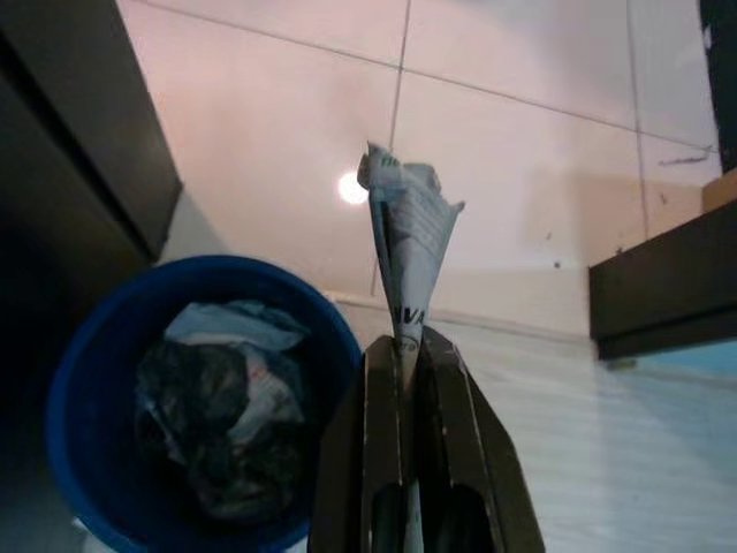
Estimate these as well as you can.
Input: Does this frame include the printed scrap? Answer yes or no.
Output: yes
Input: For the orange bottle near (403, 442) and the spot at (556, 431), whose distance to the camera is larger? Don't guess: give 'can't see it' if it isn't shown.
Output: can't see it
Input: Where in the image can you see a bucket? Don't guess: give 'can't see it' if it isn't shown.
Output: (93, 334)
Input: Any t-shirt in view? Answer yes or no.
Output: no
